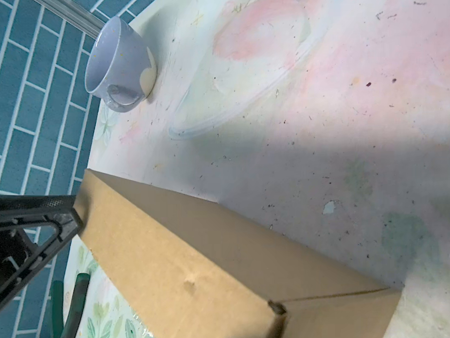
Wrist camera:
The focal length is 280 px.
### In a 1x2 grid whose cells are indexed by decreasing x, which cell contains the mug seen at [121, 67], column 1 or column 0?
A. column 0
B. column 1
B

### With x growing to the right, is centre_x minus the mug's x greater than zero?
A. no
B. yes
B

